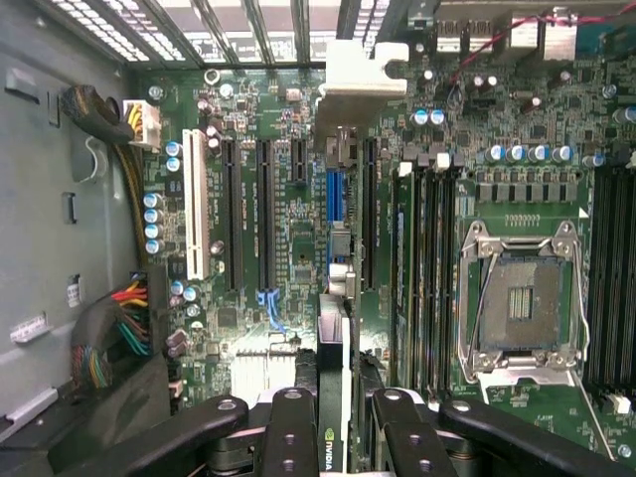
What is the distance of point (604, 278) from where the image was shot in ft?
0.792

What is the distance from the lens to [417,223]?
0.236m

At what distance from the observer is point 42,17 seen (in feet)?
0.522

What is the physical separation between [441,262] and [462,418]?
0.505ft

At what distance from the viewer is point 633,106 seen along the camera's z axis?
0.744 ft

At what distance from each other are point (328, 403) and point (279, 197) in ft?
0.452

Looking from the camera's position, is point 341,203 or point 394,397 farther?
point 341,203

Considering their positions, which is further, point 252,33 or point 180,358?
point 180,358

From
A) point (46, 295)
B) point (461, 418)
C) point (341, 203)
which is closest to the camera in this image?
point (461, 418)

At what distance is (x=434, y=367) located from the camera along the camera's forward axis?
24.4 centimetres

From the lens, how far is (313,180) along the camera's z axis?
236mm

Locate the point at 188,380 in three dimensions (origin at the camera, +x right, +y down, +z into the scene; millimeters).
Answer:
(-82, 87, 247)

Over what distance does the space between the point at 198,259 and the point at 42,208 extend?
84 millimetres

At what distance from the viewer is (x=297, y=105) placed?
0.764 ft

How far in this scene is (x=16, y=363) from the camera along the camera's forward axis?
0.146 m

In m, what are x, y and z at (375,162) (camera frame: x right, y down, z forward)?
(0.034, -0.047, 0.229)

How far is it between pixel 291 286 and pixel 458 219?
110 millimetres

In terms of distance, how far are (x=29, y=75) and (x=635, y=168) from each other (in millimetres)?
306

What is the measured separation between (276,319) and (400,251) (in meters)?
0.087

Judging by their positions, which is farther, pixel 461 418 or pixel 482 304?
pixel 482 304

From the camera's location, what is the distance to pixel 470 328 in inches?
9.57

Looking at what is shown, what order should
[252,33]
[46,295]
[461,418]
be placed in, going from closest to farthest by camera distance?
[461,418] → [46,295] → [252,33]

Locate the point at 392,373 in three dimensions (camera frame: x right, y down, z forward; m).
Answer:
(0.047, 0.081, 0.244)
